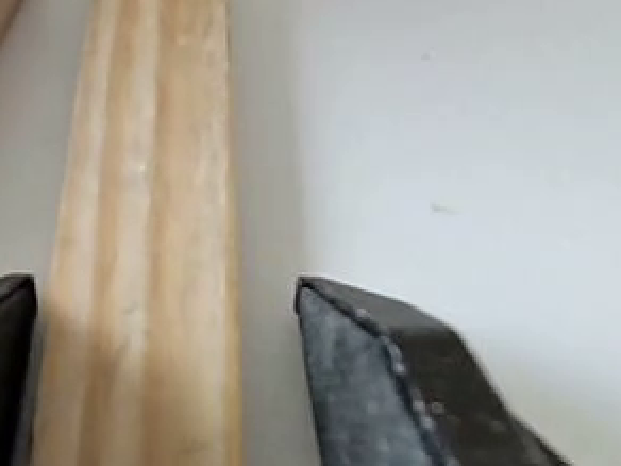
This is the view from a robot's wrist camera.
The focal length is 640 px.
The camera sees the thin black-ended crossbar at (147, 130) at a depth of 0.098 m.
Measured from the camera, the spot at pixel (226, 254) is 0.091 m away.
The distance between the lens and the spot at pixel (120, 213) is 0.090 m.
The estimated depth of the spot at pixel (154, 213) from the camera is 0.092 m.
distance from the thin black-ended crossbar at (147, 130) to the spot at pixel (226, 254) is roughly 0.024 m
